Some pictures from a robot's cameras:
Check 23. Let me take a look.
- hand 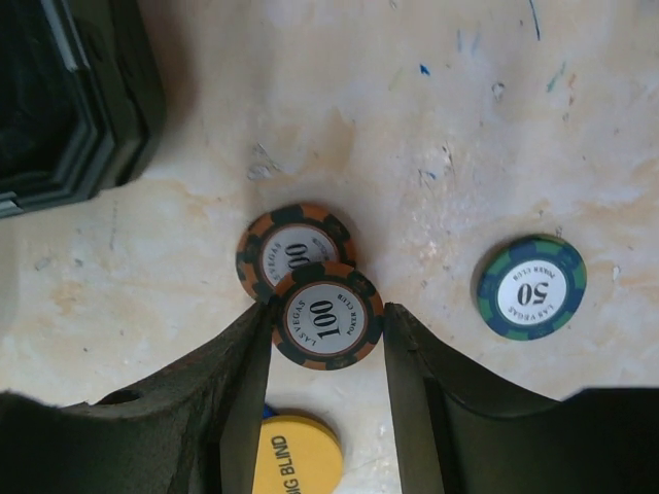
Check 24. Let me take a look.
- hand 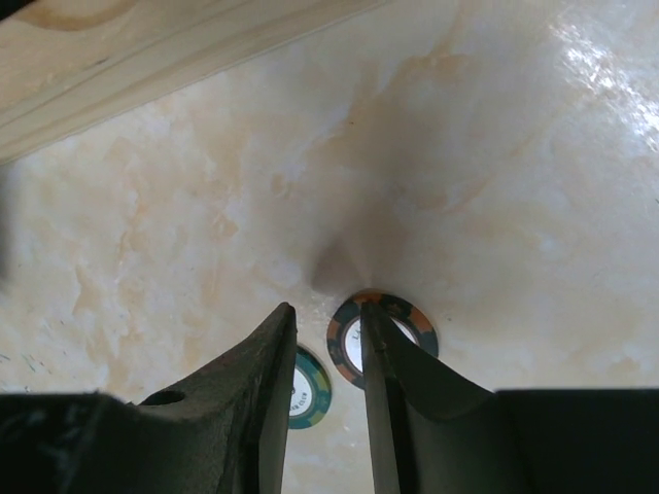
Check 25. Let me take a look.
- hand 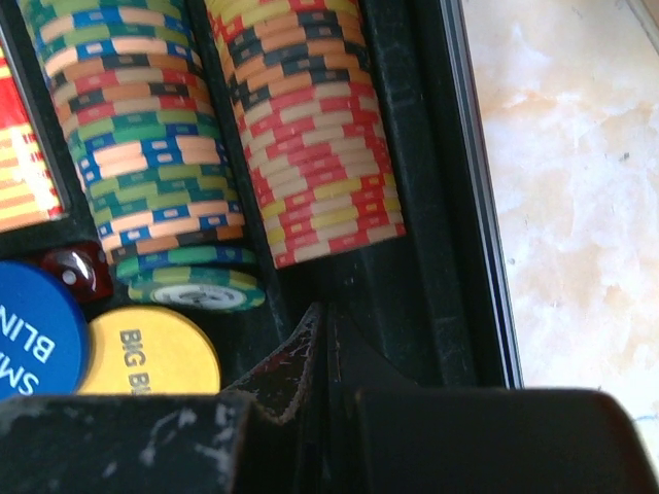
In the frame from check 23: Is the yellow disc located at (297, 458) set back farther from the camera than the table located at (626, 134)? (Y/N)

Y

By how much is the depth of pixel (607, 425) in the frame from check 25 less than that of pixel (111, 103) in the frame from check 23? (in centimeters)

6.9

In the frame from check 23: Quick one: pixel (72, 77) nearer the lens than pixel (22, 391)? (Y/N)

Y

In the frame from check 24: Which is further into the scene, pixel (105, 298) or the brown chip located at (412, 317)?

pixel (105, 298)

